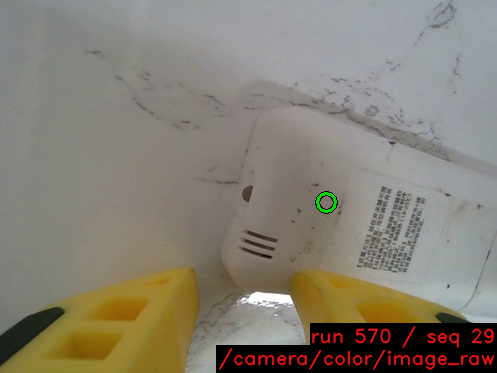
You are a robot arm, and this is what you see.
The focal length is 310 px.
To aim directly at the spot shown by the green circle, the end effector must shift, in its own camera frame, up.
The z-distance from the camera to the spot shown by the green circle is 8.2 cm.
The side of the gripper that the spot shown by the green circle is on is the right.
